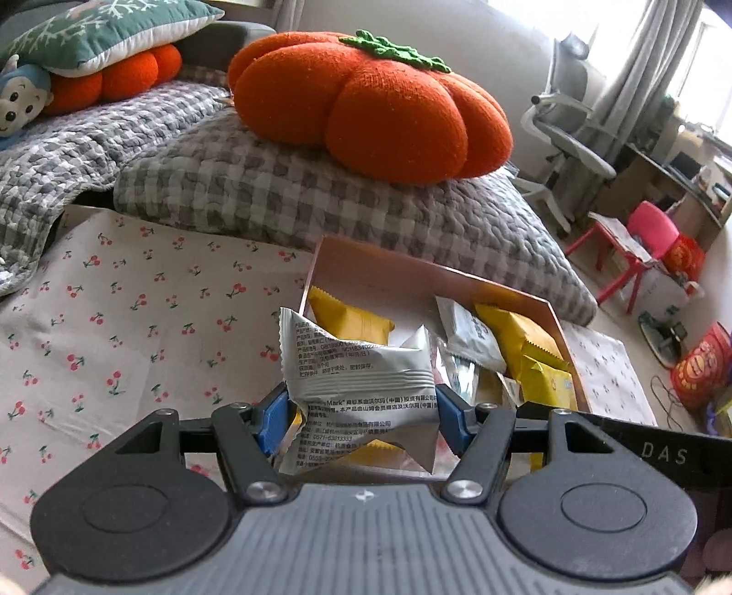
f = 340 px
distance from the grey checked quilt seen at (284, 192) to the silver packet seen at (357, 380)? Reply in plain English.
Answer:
The distance of the grey checked quilt seen at (284, 192) from the silver packet seen at (357, 380) is about 240 millimeters.
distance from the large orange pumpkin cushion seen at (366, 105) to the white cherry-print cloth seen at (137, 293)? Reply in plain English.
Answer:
The distance of the large orange pumpkin cushion seen at (366, 105) from the white cherry-print cloth seen at (137, 293) is about 255 millimeters.
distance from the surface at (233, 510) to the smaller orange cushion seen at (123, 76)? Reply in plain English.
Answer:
The distance of the surface at (233, 510) from the smaller orange cushion seen at (123, 76) is about 622 millimeters.
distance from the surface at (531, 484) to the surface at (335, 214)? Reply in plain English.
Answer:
The distance of the surface at (531, 484) from the surface at (335, 214) is about 307 millimeters.
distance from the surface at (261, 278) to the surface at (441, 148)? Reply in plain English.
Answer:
The distance of the surface at (261, 278) from the surface at (441, 148) is about 205 millimeters.
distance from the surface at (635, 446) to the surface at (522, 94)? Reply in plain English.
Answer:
The distance of the surface at (635, 446) from the surface at (522, 94) is about 2279 millimeters.
